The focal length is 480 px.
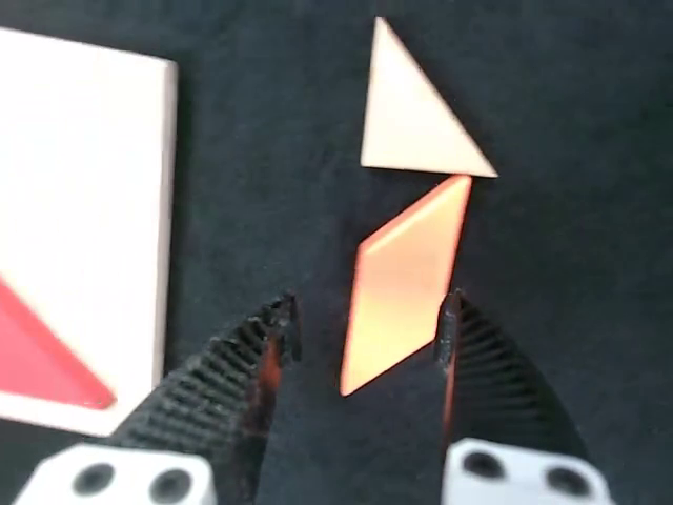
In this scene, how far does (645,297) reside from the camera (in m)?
0.147

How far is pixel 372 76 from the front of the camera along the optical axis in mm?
122

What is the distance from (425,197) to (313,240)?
0.115ft

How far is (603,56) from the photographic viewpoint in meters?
0.124

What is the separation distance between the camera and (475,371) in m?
0.098

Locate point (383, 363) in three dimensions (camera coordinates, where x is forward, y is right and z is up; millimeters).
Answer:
(150, 17, -37)

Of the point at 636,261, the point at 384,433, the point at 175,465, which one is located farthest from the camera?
the point at 384,433

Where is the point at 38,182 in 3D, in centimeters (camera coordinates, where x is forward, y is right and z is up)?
(14.0, -8.5, 1.8)

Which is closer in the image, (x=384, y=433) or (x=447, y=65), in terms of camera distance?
(x=447, y=65)

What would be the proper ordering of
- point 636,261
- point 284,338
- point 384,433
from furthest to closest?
point 384,433, point 636,261, point 284,338

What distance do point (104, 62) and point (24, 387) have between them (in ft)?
0.358

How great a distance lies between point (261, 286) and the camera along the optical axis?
0.149m

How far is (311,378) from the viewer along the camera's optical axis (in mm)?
160

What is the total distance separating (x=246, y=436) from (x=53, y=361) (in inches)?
3.88

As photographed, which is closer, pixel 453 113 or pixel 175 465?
pixel 175 465

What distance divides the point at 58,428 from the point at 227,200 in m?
0.107

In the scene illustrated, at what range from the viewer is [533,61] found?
0.125m

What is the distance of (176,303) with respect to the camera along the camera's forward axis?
15.2 centimetres

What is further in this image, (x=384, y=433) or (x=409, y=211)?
(x=384, y=433)

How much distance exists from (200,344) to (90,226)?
5.0cm

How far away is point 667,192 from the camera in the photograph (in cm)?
13.6

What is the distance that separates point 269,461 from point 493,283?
0.330 ft

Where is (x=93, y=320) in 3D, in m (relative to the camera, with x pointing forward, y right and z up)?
(0.154, -0.076, -0.024)
